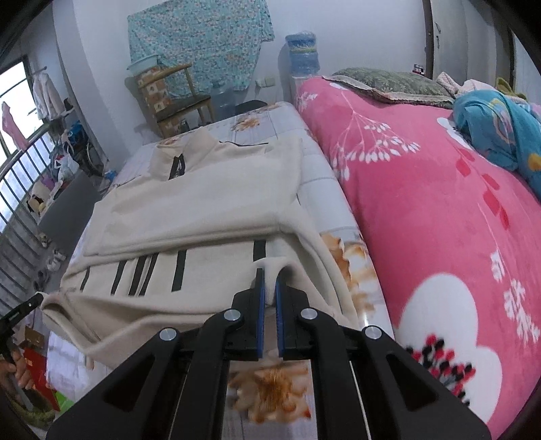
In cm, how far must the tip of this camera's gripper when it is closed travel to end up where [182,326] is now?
8.8

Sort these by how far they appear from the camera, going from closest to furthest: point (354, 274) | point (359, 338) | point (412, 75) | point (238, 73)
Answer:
point (359, 338) → point (354, 274) → point (412, 75) → point (238, 73)

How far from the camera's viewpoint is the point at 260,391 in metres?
0.149

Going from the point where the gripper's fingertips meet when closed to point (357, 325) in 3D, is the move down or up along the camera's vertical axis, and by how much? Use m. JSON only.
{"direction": "down", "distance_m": 0.054}

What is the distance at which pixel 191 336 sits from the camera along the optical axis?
0.225ft

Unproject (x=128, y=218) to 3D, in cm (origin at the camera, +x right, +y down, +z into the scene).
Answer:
(-26.7, -1.1, 33.6)

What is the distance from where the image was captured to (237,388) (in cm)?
15.6

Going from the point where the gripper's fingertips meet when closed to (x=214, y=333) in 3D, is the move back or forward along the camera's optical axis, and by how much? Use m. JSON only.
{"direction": "back", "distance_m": 0.064}

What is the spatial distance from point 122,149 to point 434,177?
1.981 m

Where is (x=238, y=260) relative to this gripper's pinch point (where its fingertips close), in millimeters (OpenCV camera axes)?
(-37, 7, 120)

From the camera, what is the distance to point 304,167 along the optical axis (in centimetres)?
33.2

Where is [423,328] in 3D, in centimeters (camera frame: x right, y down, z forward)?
(14.6, 9.7, 13.6)

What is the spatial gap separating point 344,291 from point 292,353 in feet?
0.416

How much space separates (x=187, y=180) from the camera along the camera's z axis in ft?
1.160

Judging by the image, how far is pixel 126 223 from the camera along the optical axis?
1.067 ft

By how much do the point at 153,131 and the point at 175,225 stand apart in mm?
1969

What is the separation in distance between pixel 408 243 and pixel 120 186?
596 mm

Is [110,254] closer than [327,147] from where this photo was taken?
Yes

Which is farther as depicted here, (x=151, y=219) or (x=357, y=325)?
(x=151, y=219)

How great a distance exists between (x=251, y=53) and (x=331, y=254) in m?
1.915

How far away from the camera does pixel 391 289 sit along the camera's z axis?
7.16 inches

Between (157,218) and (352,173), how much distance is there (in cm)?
32.0

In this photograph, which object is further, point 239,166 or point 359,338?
point 239,166

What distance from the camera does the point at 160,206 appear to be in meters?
0.334

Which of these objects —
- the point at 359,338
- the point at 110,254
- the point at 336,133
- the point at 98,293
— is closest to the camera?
the point at 359,338

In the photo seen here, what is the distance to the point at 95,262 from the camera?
28.5cm

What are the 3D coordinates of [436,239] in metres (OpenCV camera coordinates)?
(0.187, 0.017, 0.177)
